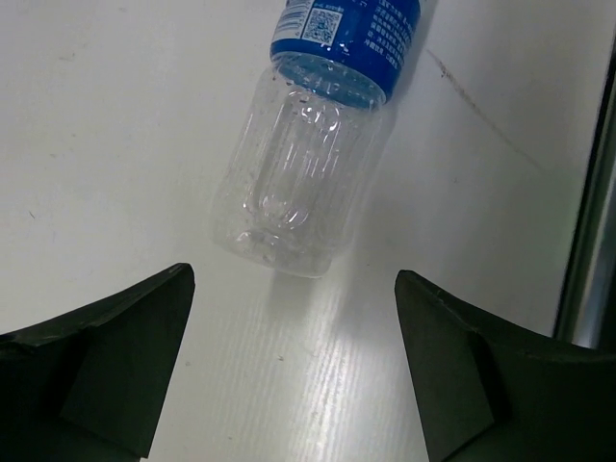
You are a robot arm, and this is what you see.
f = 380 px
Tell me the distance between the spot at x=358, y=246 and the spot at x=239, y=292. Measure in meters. roughly 0.078 meters
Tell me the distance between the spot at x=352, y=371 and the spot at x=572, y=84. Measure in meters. roughly 0.189 meters
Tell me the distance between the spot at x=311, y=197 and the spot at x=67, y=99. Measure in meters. roughly 0.196 meters
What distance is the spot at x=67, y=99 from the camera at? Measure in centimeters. 26.9 centimeters.
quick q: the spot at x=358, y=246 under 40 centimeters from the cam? yep
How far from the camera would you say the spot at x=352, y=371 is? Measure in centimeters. I'd estimate 21.2 centimeters.
